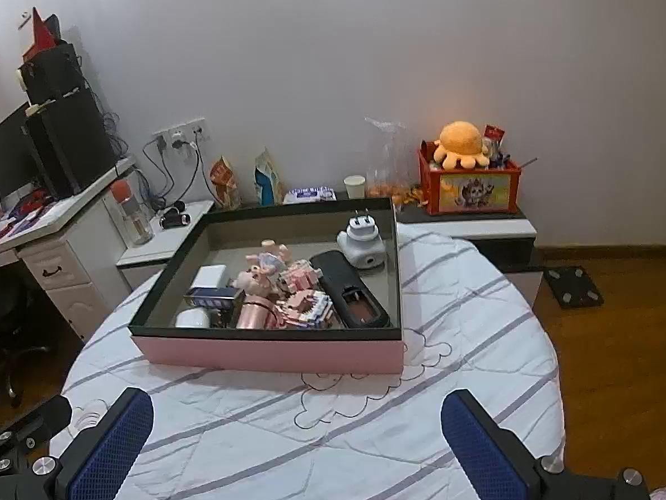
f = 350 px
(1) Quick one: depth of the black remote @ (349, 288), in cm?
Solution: 37.7
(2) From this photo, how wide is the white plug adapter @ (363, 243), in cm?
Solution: 5.2
